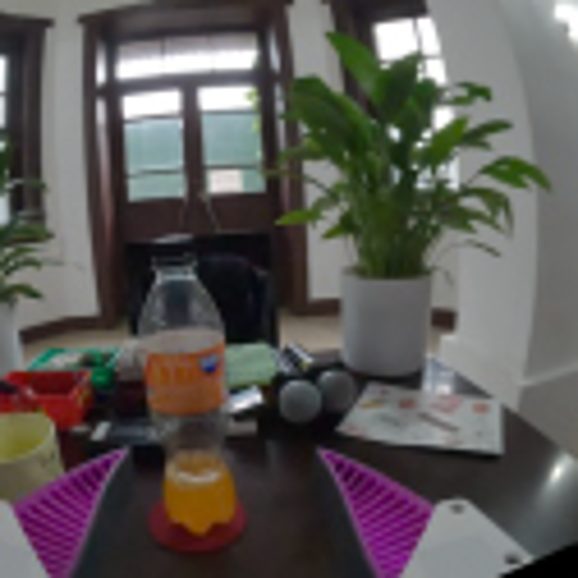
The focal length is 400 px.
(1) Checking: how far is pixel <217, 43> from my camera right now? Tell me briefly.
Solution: 3.9 m from the camera.
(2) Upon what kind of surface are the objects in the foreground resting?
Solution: The objects are resting on a dark, glossy tabletop.
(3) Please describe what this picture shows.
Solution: The picture shows a dark table in a white-walled room, holding a clear bottle with an orange label and some orange liquid, a leafy potted plant, a printed sheet and various small items, with purple ribbed gripper fingers in the foreground and a dark-framed glazed door behind.
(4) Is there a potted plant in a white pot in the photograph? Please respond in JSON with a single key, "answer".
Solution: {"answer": "yes"}
